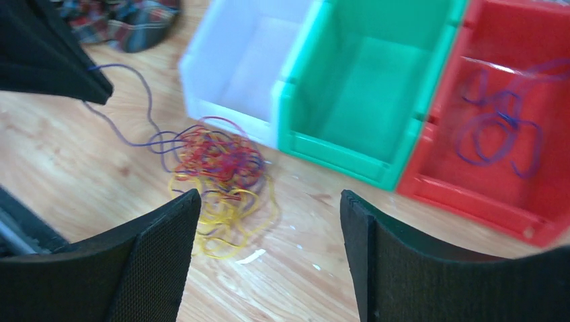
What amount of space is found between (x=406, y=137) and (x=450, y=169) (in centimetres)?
8.9

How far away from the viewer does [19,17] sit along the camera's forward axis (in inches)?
6.65

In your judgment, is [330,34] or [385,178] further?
[330,34]

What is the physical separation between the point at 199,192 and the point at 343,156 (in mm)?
175

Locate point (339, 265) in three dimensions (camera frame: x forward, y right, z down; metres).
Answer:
(0.289, 0.057, 0.107)

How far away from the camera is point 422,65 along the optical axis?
0.315 m

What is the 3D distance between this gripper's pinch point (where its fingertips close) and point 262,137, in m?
0.163

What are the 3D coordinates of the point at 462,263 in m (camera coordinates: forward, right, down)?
(0.049, 0.031, 0.018)

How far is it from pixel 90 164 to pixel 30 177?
108mm

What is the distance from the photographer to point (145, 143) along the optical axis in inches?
15.19

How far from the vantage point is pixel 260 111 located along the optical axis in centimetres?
35.3

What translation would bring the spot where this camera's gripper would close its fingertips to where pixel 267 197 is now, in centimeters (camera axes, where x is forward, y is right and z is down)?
(17.6, -1.1, 2.3)

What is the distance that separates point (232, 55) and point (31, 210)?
373mm

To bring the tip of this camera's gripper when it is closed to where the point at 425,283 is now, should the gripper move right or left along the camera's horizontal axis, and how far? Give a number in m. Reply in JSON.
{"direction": "right", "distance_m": 0.037}

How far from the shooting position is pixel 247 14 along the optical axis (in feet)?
1.172

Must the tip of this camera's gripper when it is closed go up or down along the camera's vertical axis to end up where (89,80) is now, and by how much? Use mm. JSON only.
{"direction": "up", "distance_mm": 80}

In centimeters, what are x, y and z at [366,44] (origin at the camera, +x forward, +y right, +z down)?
(33.8, 9.9, -13.5)

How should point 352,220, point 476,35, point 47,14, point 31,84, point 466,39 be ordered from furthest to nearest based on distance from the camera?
1. point 476,35
2. point 466,39
3. point 31,84
4. point 47,14
5. point 352,220

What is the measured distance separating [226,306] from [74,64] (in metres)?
0.263

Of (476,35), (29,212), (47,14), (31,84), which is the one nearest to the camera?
(47,14)

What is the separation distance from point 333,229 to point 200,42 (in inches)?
9.48

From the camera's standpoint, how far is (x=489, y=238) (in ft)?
0.863

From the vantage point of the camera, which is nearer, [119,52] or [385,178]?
[385,178]

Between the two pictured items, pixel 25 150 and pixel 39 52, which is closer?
pixel 39 52

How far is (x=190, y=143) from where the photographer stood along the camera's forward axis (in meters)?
0.320

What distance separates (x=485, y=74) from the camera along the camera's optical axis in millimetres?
296

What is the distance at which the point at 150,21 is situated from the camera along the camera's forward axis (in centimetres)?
40.6
